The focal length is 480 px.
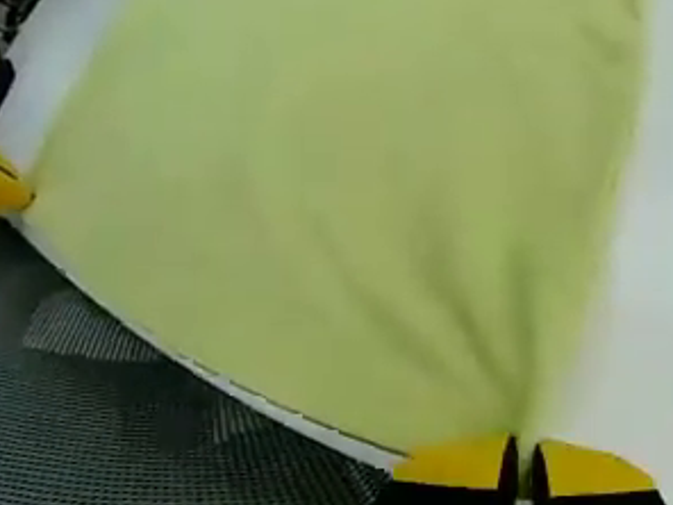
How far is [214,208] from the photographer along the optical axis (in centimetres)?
19.5

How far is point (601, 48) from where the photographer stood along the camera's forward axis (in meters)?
0.137

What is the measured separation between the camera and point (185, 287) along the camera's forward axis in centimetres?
19.3

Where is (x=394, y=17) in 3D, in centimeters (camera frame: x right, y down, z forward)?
(1.9, -9.7, 18.2)

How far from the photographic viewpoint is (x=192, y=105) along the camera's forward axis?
22.4cm

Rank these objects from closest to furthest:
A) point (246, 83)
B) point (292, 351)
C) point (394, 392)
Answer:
point (394, 392) → point (292, 351) → point (246, 83)

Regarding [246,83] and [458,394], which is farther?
[246,83]

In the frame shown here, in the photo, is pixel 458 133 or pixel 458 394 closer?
pixel 458 394

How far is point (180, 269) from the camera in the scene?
0.645 ft

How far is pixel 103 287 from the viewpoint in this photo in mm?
224

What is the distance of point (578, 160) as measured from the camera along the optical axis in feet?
0.429

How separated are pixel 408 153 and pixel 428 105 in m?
0.020

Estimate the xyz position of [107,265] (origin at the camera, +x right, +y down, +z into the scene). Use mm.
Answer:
(-119, 8, 226)

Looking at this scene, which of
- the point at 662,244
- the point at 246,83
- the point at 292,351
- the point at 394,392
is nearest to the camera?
the point at 662,244

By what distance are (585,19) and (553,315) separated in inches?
4.36

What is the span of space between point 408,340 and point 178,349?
0.329ft

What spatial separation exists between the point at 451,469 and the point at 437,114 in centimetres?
11.5

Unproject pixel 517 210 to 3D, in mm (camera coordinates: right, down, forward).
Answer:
(54, -13, 136)

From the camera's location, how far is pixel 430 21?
0.173m

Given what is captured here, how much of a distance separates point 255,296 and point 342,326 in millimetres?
38

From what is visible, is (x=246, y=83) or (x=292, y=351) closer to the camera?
(x=292, y=351)

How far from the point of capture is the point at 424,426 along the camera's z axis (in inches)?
5.28

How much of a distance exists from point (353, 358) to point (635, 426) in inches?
3.41
